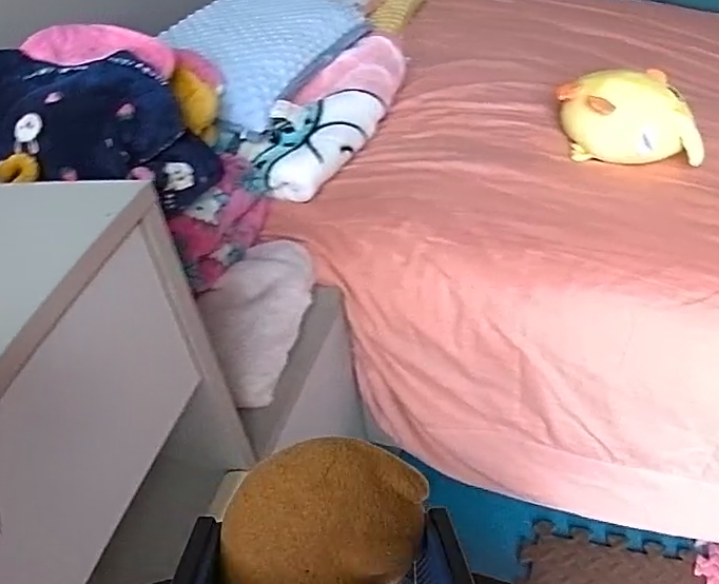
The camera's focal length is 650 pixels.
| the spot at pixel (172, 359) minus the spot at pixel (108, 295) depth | 82 mm |
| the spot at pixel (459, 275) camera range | 766 mm |
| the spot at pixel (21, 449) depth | 314 mm |
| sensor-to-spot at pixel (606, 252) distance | 739 mm |
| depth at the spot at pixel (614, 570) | 885 mm |
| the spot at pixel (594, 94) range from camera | 872 mm |
